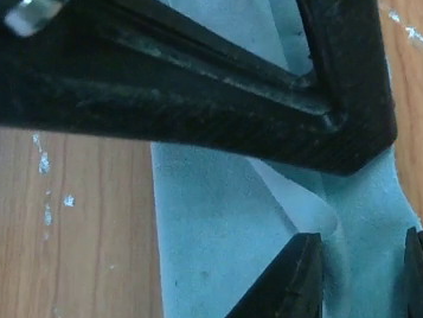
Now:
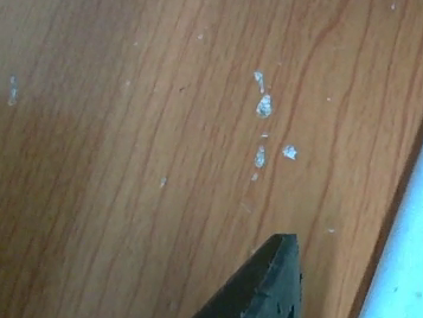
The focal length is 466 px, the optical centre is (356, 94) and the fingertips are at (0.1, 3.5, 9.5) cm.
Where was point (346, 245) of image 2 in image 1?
[126, 277]
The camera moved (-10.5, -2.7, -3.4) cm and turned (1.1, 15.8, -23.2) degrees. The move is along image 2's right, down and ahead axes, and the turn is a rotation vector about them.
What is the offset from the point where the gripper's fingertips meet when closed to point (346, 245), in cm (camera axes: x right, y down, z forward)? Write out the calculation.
Same point in image 1: (126, 277)
Lens distortion: small
Corrected for the turn = (126, 277) rotated by (-1.1, -15.8, 23.2) degrees = (-139, 170)
Shift in x = -139 − 346 = -485 px
Pixels from centre = -139 − 356 = -495 px
Depth = (focal length × move right − pixels from centre × move ahead) ÷ shift = (466 × (-10.5) − (-495) × (-3.4)) ÷ (-485) = (-4893 − 1683) ÷ (-485) = -6576 ÷ (-485) = 13.6 cm
Right of the camera = (x − centre x) × depth ÷ focal length = (346 − 356) × 13.6 ÷ 466 = -0.3 cm
Down from the camera = (y − centre y) × depth ÷ focal length = (245 − 94) × 13.6 ÷ 466 = 4.4 cm
Offset = (right, down, depth) − fingertips = (-0.3, 4.4, 13.6) − (0.1, 3.5, 9.5) = (-0.4, 0.9, 4.1) cm
If I closed now, would that point be between the fingertips? no
